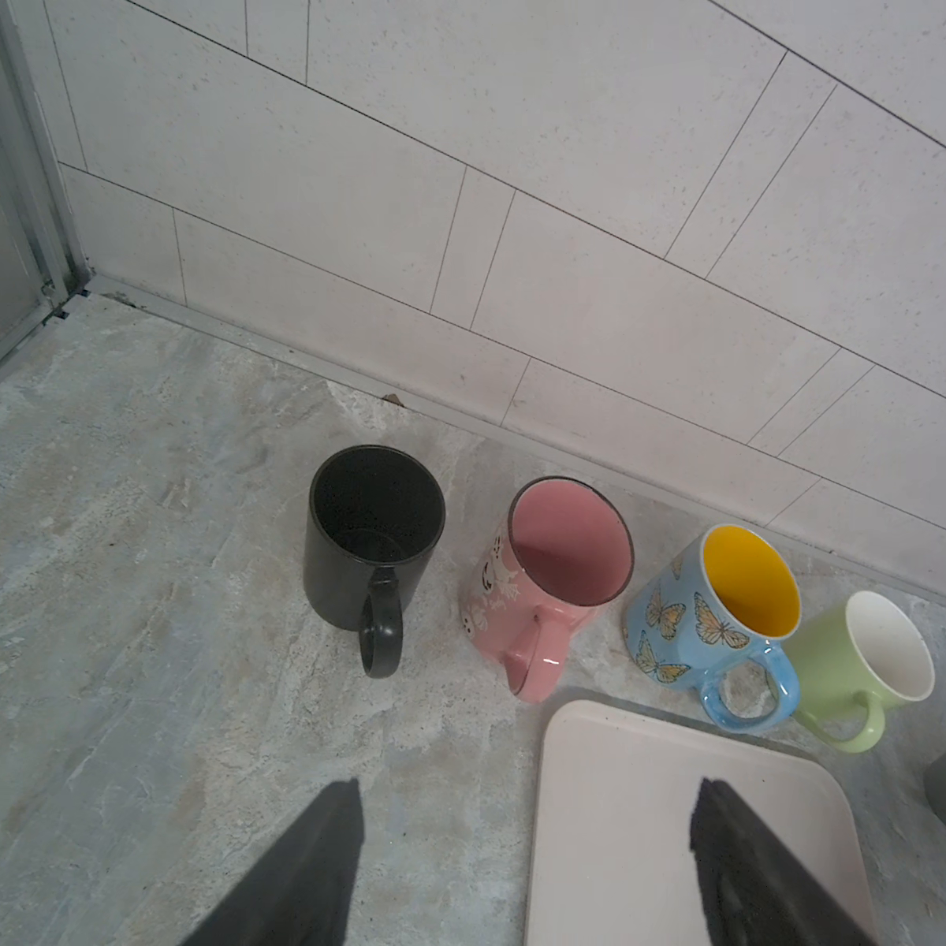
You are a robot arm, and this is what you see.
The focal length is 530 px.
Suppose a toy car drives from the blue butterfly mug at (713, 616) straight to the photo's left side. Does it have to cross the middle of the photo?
yes
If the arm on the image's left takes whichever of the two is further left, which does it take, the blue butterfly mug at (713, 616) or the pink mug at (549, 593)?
the pink mug
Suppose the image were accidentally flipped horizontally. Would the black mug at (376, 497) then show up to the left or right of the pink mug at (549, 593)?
right
